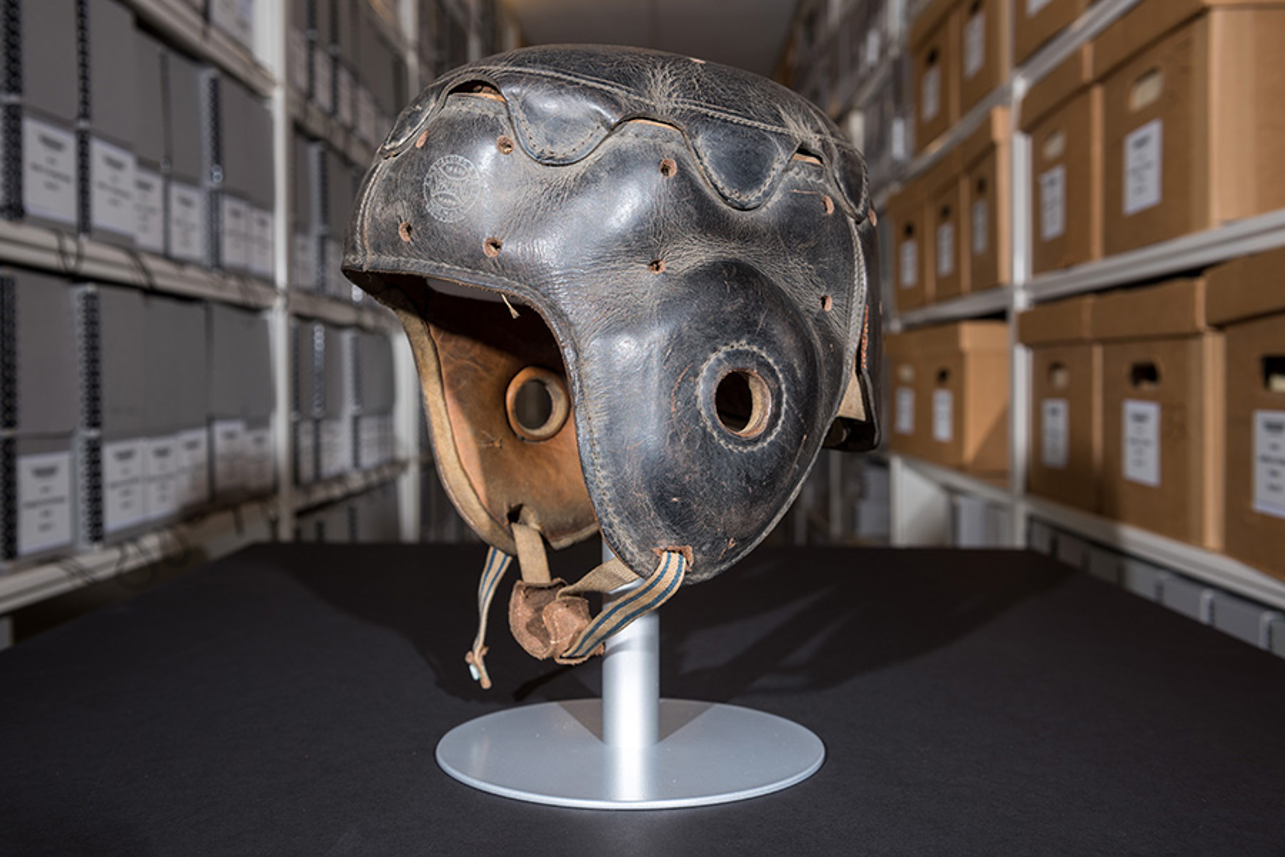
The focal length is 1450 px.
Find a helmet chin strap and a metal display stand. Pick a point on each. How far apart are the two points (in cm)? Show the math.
Helmet chin strap: at (564, 603), depth ≈ 74.6 cm
Metal display stand: at (631, 744), depth ≈ 78.6 cm
Offset in the image plane ≈ 8.8 cm
Depth offset = 78.6 - 74.6 = 4.0 cm
Straight-line distance = sqrt(offset in the image plane^2 + depth offset^2) = sqrt(8.8^2 + 4.0^2) = 9.7 cm
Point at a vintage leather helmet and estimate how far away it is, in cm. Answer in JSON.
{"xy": [623, 312], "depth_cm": 67.9}
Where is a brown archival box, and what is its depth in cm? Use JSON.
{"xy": [1161, 410], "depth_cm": 136.5}
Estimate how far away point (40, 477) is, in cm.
130.4
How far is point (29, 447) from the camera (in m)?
1.284
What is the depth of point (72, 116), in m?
1.328
